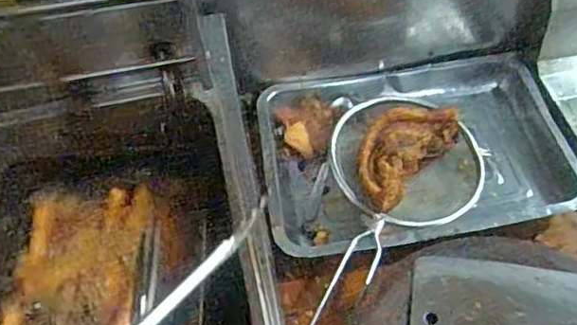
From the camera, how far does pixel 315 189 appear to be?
695 millimetres

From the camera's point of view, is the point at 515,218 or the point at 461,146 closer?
the point at 515,218

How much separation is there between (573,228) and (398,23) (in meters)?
0.367

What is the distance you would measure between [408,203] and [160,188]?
265 mm

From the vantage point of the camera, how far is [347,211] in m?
0.667

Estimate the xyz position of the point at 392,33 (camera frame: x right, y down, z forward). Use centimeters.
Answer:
(14.6, -17.9, 82.8)

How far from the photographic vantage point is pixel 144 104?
57.3 centimetres

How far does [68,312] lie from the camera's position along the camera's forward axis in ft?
1.687

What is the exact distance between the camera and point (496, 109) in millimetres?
755

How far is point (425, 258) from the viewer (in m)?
0.544

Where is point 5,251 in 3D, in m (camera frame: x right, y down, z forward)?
(-0.251, 0.080, 0.559)

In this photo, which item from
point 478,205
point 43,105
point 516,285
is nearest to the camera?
point 516,285

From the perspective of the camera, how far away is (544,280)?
1.662 ft

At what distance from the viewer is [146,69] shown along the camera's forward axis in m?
0.565

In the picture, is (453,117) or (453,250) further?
(453,117)

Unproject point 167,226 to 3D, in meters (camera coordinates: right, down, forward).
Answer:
(-0.115, 0.062, 0.585)

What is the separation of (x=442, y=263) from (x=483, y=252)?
1.73 inches

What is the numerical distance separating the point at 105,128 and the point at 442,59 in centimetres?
45.2

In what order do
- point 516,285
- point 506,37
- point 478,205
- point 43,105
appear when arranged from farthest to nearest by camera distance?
point 506,37 > point 478,205 > point 43,105 > point 516,285

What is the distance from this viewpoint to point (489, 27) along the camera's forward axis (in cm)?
76.7

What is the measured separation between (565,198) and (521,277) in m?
0.166

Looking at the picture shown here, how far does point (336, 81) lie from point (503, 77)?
219mm

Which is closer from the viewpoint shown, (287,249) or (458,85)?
(287,249)
